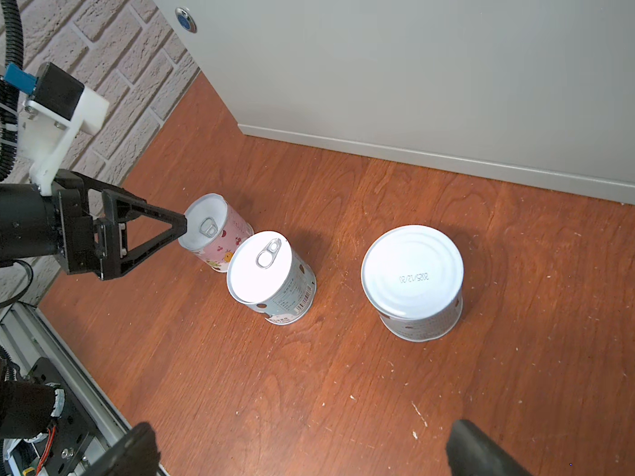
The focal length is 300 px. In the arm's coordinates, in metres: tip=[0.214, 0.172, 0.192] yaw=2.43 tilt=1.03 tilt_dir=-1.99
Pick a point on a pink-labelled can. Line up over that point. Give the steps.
Pink-labelled can: pixel (209, 229)
Spot straight below the gripper: (398, 437)
Offset right in the picture ≈ -0.177 m
Offset up in the picture ≈ 0.205 m
Picture right, in the arm's axes = (cos(yaw), sin(yaw)) = (cos(2.43), sin(2.43)) = (-0.757, 0.653)
Picture up, in the arm's axes = (-sin(yaw), cos(yaw)) = (-0.653, -0.757)
Move = offset right * picture right + offset up * picture up = -0.177 * (-0.757, 0.653) + 0.205 * (-0.653, -0.757) = (0.000, -0.271) m
Goal = tip + move = (0.214, 0.172) + (0.000, -0.271) = (0.214, -0.099) m
Length of the move = sqrt(0.000^2 + (-0.271)^2) = 0.271 m
Lined up to begin with (within 0.02 m)? 0.271 >= 0.02, so no
